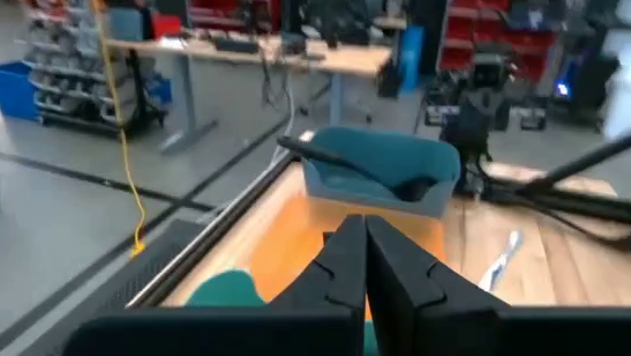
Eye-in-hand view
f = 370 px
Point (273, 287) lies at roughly 533 millimeters from the camera.
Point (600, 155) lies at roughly 658 millimeters from the camera.
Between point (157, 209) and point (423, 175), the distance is 1765 millimeters.
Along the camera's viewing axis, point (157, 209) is 2099 millimeters out.
